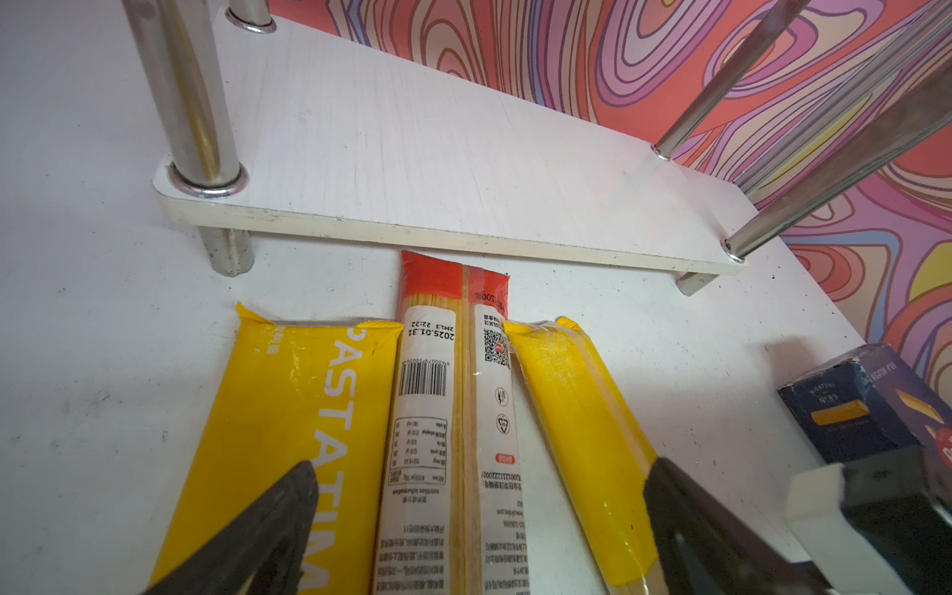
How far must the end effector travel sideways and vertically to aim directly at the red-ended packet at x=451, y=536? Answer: left: 0.5 inches, then down: 2.9 inches
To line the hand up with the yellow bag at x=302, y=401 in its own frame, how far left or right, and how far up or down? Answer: left: 3.3 inches, then down: 1.1 inches
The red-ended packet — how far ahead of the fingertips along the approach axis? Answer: 1.1 inches
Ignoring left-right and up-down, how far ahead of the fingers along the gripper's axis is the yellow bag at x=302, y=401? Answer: 2.4 inches
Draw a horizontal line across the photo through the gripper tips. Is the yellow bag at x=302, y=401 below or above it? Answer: above
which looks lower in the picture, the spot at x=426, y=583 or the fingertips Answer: the spot at x=426, y=583
